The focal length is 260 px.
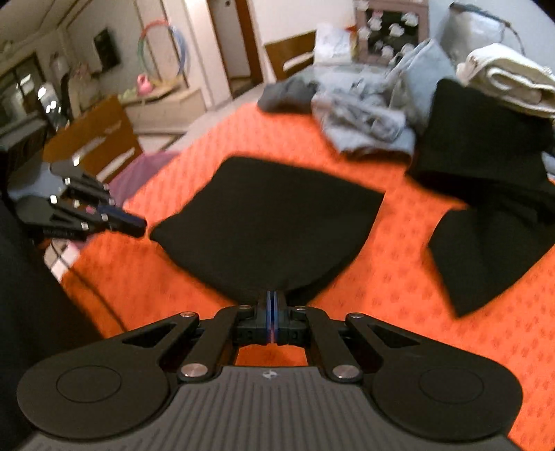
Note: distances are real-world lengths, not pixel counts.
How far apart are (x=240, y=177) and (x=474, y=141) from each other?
1.027 feet

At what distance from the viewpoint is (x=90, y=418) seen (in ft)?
0.10

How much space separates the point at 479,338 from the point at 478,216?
0.14m

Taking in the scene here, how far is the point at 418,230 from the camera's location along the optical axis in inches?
10.09

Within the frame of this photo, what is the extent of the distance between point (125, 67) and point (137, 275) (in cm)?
398.9

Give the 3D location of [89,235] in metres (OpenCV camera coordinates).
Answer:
(-0.176, 0.003, 0.209)

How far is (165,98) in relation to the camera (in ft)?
8.50

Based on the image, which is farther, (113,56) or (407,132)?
(113,56)

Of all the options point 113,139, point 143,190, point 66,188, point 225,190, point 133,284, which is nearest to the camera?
point 66,188

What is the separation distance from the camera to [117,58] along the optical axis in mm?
2673

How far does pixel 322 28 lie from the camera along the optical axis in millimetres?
743

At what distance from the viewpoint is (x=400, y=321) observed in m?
0.20

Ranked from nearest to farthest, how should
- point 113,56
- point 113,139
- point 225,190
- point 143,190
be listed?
point 225,190
point 143,190
point 113,139
point 113,56

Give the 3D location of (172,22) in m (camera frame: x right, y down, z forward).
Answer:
(-1.078, -2.338, 2.006)

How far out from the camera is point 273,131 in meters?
0.45

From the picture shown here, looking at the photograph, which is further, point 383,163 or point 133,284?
point 383,163

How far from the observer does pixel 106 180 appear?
73.4 centimetres

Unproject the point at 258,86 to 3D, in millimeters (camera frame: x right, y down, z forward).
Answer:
(-156, -2050, 3226)

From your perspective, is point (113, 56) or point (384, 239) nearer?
point (384, 239)

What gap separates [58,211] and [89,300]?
131 millimetres

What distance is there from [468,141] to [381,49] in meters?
0.73

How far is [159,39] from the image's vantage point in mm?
2232

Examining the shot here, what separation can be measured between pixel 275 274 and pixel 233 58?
13.248 ft
